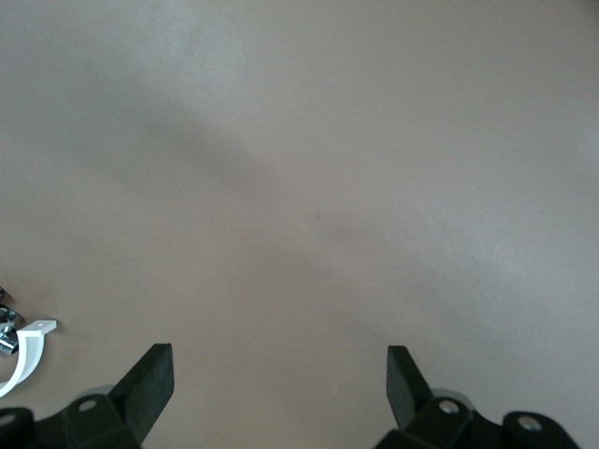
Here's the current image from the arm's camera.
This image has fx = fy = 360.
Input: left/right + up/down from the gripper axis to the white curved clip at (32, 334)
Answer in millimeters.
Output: 269 mm to the left, then 65 mm down
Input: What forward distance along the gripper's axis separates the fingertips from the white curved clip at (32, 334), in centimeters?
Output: 20.2 cm
